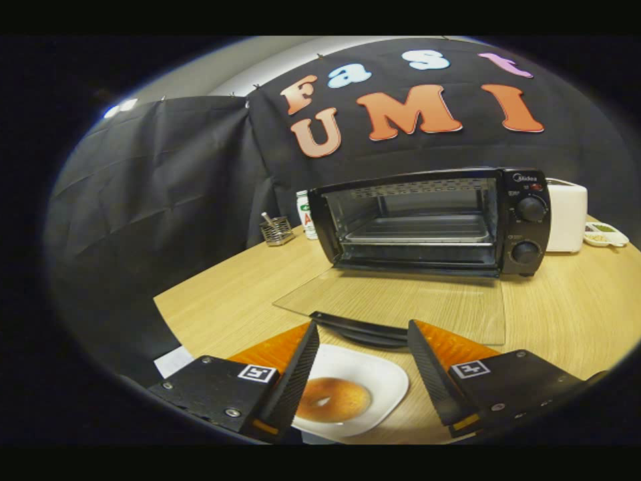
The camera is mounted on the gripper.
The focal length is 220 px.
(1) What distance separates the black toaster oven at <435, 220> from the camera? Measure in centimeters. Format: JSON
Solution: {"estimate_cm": 38.4}
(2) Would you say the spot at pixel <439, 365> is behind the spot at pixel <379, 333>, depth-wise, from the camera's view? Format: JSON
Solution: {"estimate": false}
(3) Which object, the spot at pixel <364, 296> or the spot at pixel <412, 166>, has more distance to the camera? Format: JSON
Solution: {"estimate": "spot at pixel <412, 166>"}
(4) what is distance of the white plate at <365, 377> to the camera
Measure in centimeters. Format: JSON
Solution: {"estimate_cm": 16.4}
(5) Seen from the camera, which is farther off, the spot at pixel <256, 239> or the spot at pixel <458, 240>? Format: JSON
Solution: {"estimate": "spot at pixel <256, 239>"}
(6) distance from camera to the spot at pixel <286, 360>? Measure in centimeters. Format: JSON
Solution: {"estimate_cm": 9.4}
